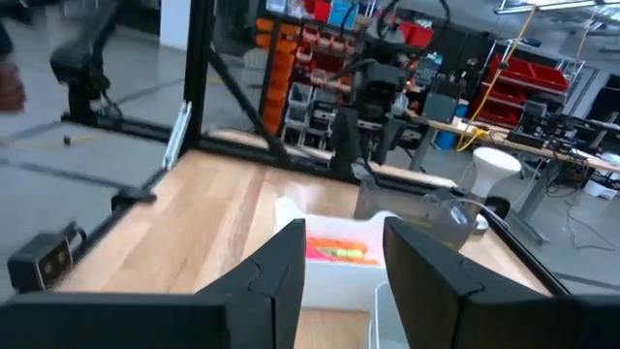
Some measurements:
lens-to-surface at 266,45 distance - 8.4 feet
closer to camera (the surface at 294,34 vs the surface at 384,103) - The surface at 384,103
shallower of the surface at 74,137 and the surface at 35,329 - The surface at 35,329
